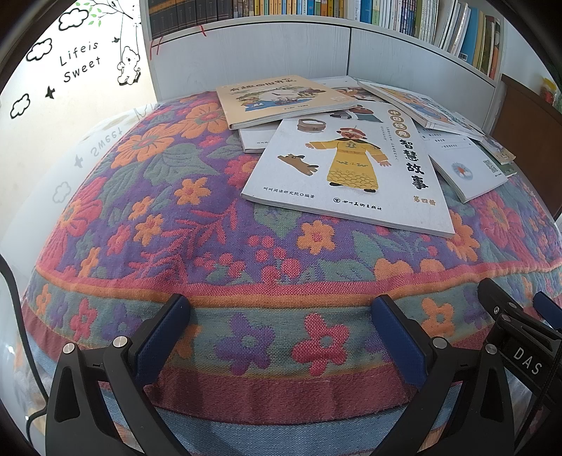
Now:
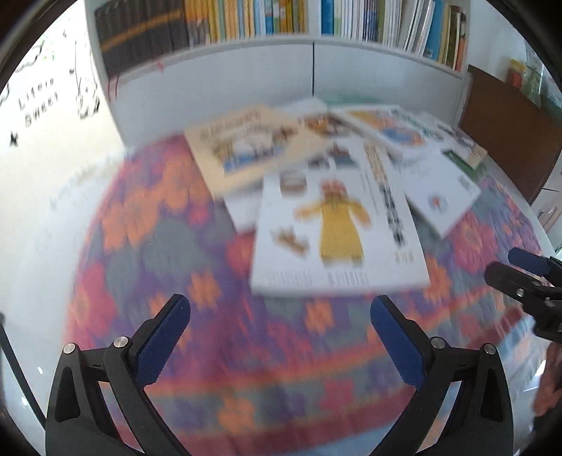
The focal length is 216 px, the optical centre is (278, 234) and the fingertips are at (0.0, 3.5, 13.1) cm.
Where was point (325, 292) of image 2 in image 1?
[328, 213]
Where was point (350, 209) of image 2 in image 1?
[368, 151]
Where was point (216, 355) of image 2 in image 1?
[178, 258]
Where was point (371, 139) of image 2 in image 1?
[396, 106]
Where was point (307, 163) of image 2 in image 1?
[329, 114]
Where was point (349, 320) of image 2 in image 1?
[353, 247]
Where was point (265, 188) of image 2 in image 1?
[282, 123]
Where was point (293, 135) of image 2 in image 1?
[319, 92]
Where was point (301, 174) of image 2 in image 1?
[321, 121]
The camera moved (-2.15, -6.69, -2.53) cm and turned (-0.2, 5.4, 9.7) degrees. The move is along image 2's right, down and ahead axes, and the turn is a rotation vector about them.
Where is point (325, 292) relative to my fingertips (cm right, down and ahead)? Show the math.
Match in image 1: (328, 213)
Lens distortion: small
Without the rotation = (328, 213) rotated by (0.2, -5.4, -9.7) degrees = (303, 206)
Parallax in y = 206 - 292 = -86 px
Pixels from centre = 206 - 234 = -28 px
Depth = (focal length × move down - pixels from centre × move ahead) / parallax = (216 × (-6.69) - (-28) × (-2.53)) / (-86) = (-1445.04 - 70.84) / (-86) = -1515.88 / (-86) = 17.6 cm
Right of the camera ≈ 4.0 cm
Down from the camera ≈ 4.9 cm
From the fingertips = (right, down, depth) - fingertips = (4.0, 4.9, 17.6) - (0.0, 3.5, 13.1) = (4.0, 1.4, 4.5) cm
If I closed now, would that point be between the fingertips? no
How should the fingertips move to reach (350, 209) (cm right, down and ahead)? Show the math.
Match in image 1: (368, 151)
Lens distortion: too large to triangulate
Depth by eye ≈ 21.5 cm
Right of the camera ≈ 7.5 cm
Down from the camera ≈ -2.5 cm
From the fingertips = (right, down, depth) - fingertips = (7.5, -2.5, 21.5) - (0.0, 3.5, 13.1) = (7.5, -6.0, 8.4) cm
If I closed now, would that point be between the fingertips? no
